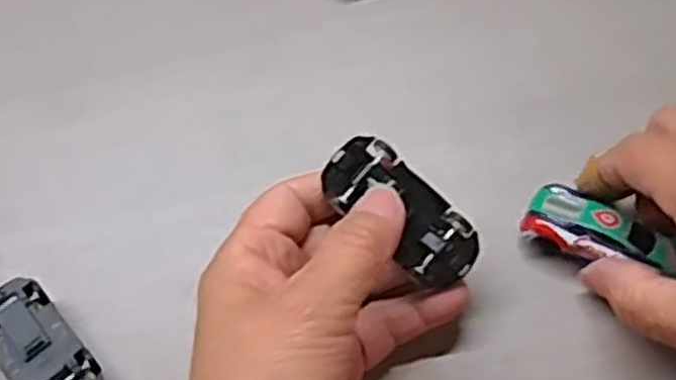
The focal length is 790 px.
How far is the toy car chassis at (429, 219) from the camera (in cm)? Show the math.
Edges: (335, 151), (465, 277)
True size ≈ 6.8 cm
Size in the image = √((465 - 335)² + (277 - 151)²) = 181 px
Depth = focal length × true size / size in the image = 790 × 6.8 / 181 = 29.7 cm
